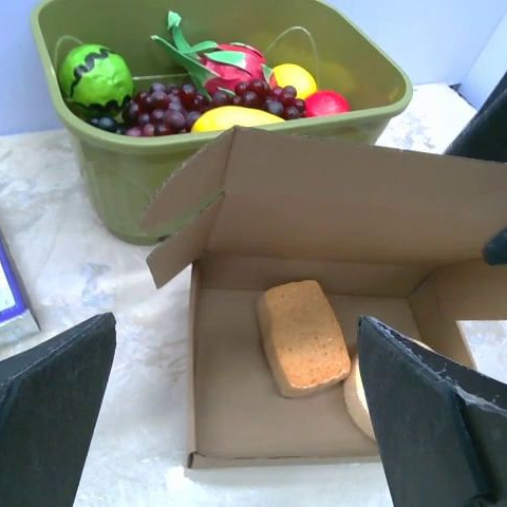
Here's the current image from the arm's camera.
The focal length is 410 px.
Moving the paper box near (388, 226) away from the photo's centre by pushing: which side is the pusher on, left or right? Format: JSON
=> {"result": "left"}
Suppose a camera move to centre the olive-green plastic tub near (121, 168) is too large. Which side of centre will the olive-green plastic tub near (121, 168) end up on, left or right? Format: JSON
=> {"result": "right"}
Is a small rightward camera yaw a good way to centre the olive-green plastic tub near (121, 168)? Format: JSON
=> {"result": "no"}
